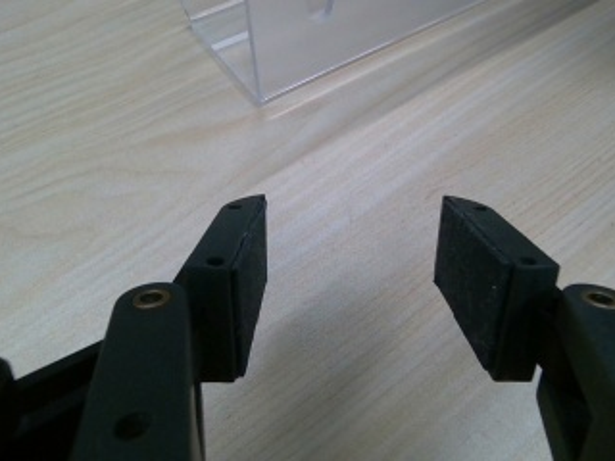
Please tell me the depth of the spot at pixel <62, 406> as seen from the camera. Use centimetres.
6.4 centimetres
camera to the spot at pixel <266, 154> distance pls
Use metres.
0.160 metres
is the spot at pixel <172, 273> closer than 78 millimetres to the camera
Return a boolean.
false
